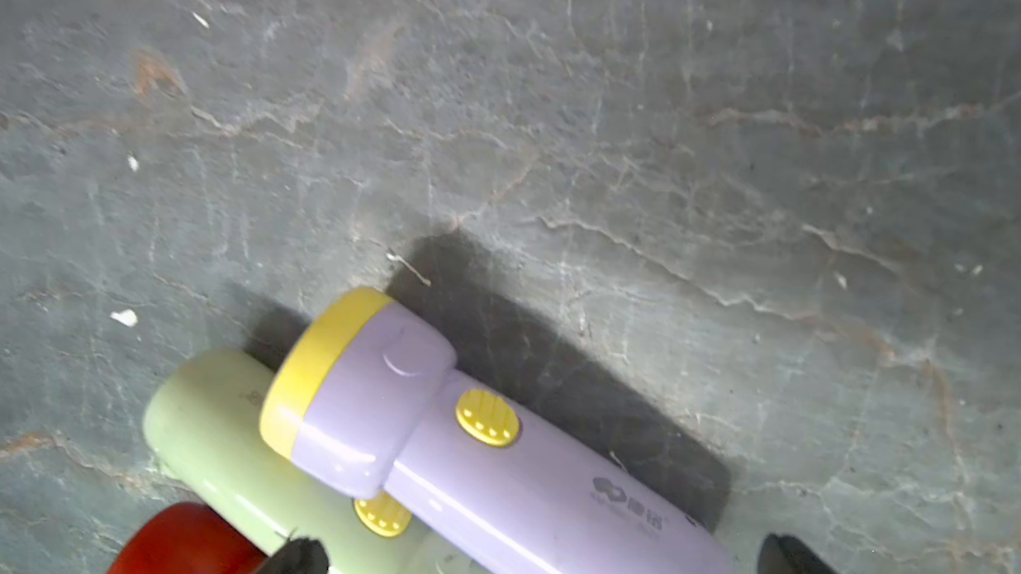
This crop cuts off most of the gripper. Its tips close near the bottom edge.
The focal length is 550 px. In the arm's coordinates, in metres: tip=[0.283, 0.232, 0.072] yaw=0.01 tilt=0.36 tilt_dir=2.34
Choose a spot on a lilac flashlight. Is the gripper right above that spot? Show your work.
Lilac flashlight: pixel (505, 471)
Spot straight below the gripper: (605, 393)
Error right in the picture ≈ -0.019 m
Error up in the picture ≈ -0.007 m
Picture right, in the arm's axes = (cos(yaw), sin(yaw)) = (cos(0.01), sin(0.01)) = (1.000, 0.010)
Picture up, in the arm's axes = (-sin(yaw), cos(yaw)) = (-0.010, 1.000)
Move = error right × picture right + error up × picture up = -0.019 × (1.000, 0.010) + (-0.007) × (-0.010, 1.000) = (-0.019, -0.007) m
Goal = tip + move = (0.283, 0.232) + (-0.019, -0.007) = (0.264, 0.225) m
Distance to move = √((-0.019)² + (-0.007)²) = 0.02025 m
Lined up (within 0.02 m)? 0.02025 ≥ 0.02, so no
